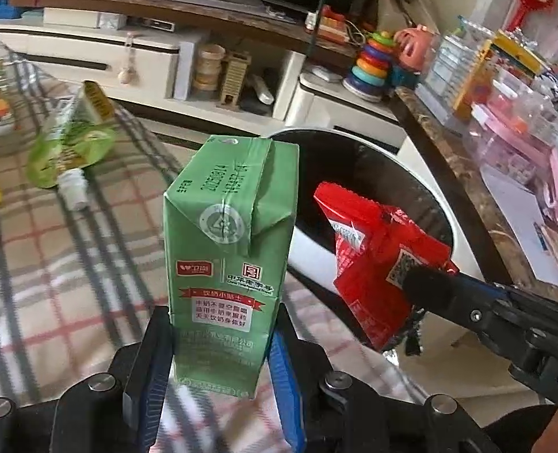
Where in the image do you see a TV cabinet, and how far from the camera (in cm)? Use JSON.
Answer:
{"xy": [111, 49], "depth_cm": 96.4}

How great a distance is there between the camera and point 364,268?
15.4 centimetres

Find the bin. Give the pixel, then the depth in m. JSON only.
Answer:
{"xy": [378, 171], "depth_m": 0.378}

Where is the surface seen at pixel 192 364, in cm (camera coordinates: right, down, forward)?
(-2.8, 4.7, 11.1)

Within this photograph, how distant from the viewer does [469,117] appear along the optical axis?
2.267ft

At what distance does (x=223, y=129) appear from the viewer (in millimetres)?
1195

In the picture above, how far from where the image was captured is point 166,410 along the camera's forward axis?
145 millimetres

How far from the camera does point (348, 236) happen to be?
159mm

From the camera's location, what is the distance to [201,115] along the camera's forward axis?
114.1 centimetres

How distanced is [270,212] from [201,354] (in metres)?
0.057

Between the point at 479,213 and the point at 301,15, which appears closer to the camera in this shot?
the point at 479,213

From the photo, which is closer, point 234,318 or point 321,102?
point 234,318

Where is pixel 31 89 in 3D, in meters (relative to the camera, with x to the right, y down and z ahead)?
(-0.268, -0.155, 0.300)

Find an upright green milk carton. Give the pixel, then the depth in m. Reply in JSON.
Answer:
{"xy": [228, 233], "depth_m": 0.081}

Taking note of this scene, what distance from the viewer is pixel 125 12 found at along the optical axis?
0.909 metres

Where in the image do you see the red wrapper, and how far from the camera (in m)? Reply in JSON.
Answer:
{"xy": [370, 256], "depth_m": 0.154}

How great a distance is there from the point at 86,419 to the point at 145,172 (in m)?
0.213

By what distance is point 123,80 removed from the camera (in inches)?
40.58

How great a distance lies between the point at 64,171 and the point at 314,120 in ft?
3.348

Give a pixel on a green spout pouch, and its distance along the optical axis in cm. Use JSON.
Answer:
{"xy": [68, 144], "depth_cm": 22.1}

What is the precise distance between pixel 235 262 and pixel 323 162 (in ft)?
0.997

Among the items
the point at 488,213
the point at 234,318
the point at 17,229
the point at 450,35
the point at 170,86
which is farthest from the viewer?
the point at 170,86
